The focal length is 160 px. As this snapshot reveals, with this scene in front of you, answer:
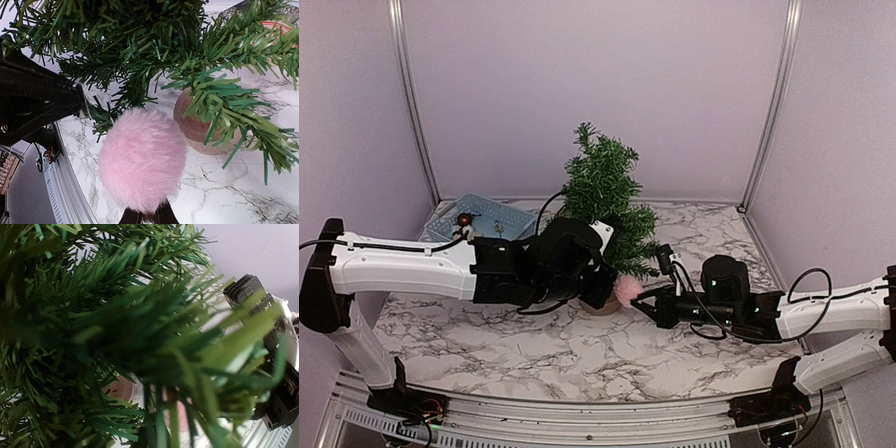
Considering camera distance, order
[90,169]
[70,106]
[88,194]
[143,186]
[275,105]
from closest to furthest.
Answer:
[143,186]
[70,106]
[275,105]
[88,194]
[90,169]

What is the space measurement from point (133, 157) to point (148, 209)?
1.00 inches

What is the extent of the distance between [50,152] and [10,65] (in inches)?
19.00

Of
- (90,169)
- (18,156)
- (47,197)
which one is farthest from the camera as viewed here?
(18,156)

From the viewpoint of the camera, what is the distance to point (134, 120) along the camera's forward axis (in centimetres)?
8.0

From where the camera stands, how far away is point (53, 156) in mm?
432

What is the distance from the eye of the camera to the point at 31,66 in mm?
75

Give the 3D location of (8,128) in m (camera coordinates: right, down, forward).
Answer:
(-0.096, 0.013, 0.084)

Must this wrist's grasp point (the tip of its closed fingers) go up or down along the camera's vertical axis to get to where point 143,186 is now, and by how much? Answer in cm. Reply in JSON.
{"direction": "up", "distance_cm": 1.9}

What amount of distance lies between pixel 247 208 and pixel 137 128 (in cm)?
19.0

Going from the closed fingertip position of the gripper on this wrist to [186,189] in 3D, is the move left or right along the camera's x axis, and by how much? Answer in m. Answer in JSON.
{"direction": "right", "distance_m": 0.058}

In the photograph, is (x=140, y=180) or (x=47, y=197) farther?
(x=47, y=197)

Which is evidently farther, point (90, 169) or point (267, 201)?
point (90, 169)

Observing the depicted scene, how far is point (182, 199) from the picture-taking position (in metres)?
0.202

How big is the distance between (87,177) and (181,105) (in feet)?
0.844

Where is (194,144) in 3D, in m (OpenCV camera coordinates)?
(0.071, 0.049, 0.223)

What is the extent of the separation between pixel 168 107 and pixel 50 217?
41.4 cm

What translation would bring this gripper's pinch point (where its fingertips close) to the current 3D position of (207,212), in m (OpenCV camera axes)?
(0.081, 0.084, 0.080)

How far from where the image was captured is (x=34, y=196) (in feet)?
1.299

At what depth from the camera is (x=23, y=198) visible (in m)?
0.433

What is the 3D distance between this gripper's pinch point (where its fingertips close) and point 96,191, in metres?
0.247

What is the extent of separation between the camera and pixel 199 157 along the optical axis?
0.744 ft

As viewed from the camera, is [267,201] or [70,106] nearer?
[70,106]

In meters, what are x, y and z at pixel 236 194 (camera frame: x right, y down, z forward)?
(0.119, 0.109, 0.168)

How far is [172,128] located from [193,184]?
171 mm

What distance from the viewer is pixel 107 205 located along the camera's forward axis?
10.10 inches

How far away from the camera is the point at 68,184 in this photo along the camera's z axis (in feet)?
1.131
